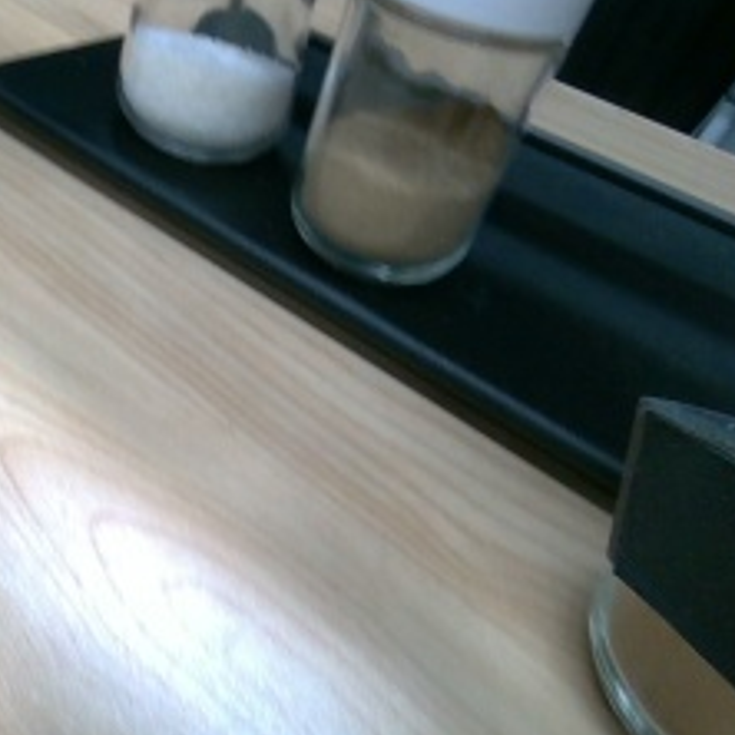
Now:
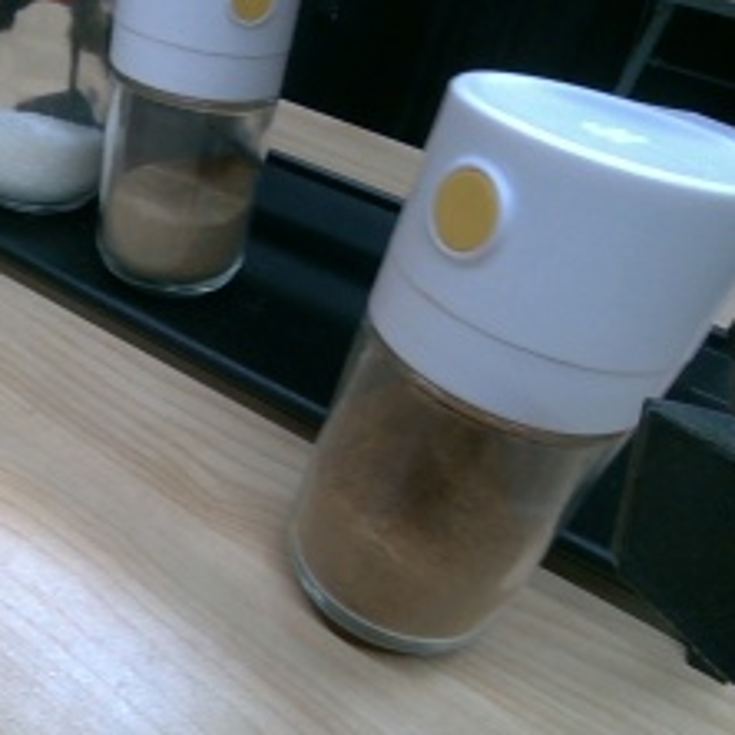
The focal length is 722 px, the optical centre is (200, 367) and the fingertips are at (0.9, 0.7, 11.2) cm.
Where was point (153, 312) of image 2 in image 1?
[368, 303]
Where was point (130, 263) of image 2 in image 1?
[335, 236]
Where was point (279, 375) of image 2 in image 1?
[535, 401]
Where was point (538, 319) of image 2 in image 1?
out of view
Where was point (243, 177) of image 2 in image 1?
[494, 138]
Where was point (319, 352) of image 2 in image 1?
[587, 375]
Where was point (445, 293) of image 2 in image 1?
out of view
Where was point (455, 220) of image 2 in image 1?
out of view
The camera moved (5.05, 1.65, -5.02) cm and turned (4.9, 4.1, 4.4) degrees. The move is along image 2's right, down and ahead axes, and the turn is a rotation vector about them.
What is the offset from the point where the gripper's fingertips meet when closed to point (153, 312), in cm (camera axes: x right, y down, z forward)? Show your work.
Same point in image 1: (368, 303)
Lens distortion: small
Corrected for the turn = (368, 303) rotated by (-4.9, -4.1, -4.4) degrees = (311, 355)
Parallax in x = 311 - 153 = 158 px
Pixels from centre = 311 - 200 = 111 px
Depth = (focal length * move right - pixels from centre * move ahead) / parallax = (722 * 5.05 - 111 * (-5.02)) / 158 = (3646.1 - (-557.22)) / 158 = 4203.32 / 158 = 26.6 cm
Right of the camera = (x - centre x) * depth / focal length = (153 - 200) * 26.6 / 722 = -1.7 cm
Down from the camera = (y - centre y) * depth / focal length = (312 - 367) * 26.6 / 722 = -2.0 cm
Offset = (right, down, depth) - fingertips = (-1.7, -2.0, 26.6) - (0.9, 0.7, 11.2) = (-2.6, -2.7, 15.4) cm
Between the fingers? no
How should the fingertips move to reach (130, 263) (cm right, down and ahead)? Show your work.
Same point in image 1: (335, 236)
Lens distortion: small
Corrected for the turn = (335, 236) rotated by (-4.9, -4.1, -4.4) degrees = (273, 292)
Parallax in x = 273 - 130 = 143 px
Pixels from centre = 273 - 200 = 73 px
Depth = (focal length * move right - pixels from centre * move ahead) / parallax = (722 * 5.05 - 73 * (-5.02)) / 143 = (3646.1 - (-366.46)) / 143 = 4012.56 / 143 = 28.1 cm
Right of the camera = (x - centre x) * depth / focal length = (130 - 200) * 28.1 / 722 = -2.7 cm
Down from the camera = (y - centre y) * depth / focal length = (263 - 367) * 28.1 / 722 = -4.0 cm
Offset = (right, down, depth) - fingertips = (-2.7, -4.0, 28.1) - (0.9, 0.7, 11.2) = (-3.6, -4.7, 16.9) cm
Between the fingers? no
